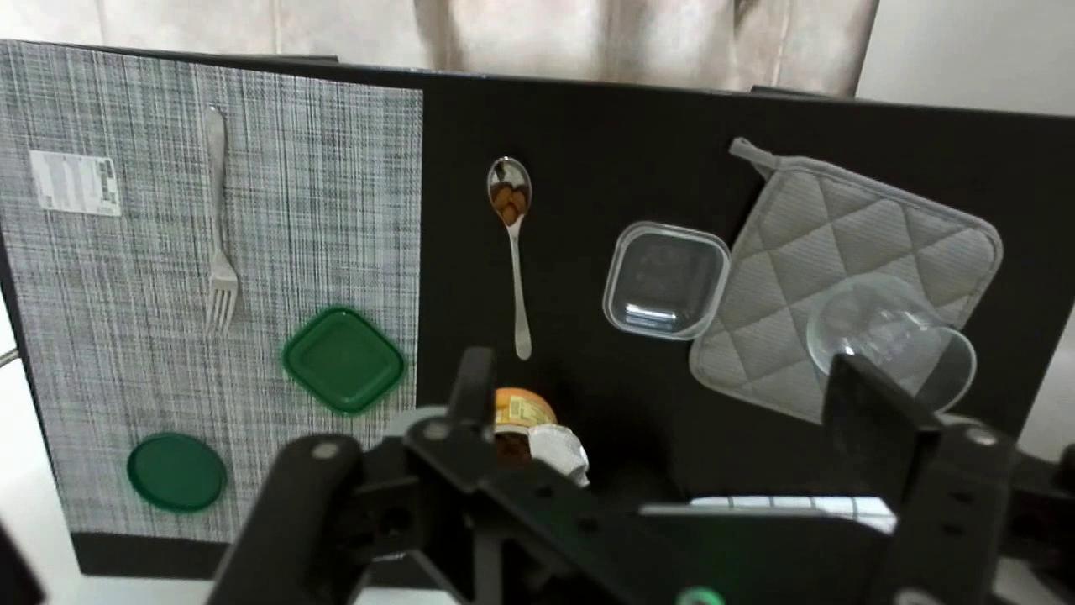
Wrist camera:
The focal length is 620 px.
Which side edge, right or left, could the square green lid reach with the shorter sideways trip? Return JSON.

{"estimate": "left"}

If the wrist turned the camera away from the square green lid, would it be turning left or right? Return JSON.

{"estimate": "right"}

